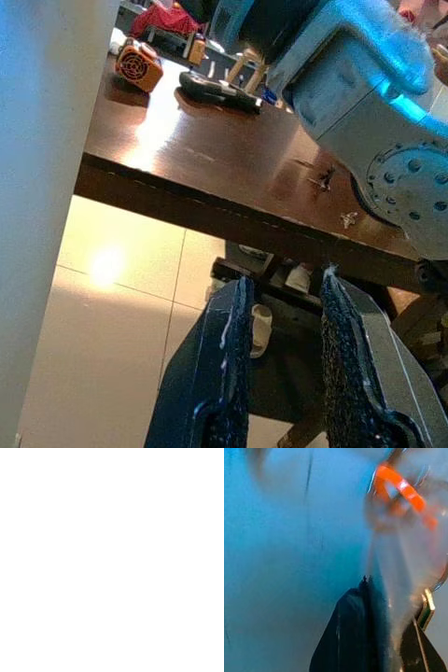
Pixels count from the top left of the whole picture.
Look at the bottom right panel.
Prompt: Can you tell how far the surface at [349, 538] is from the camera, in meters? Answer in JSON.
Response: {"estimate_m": 0.103}

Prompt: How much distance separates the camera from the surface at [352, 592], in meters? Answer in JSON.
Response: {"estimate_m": 0.089}

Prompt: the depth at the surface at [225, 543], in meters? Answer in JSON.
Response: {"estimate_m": 0.087}

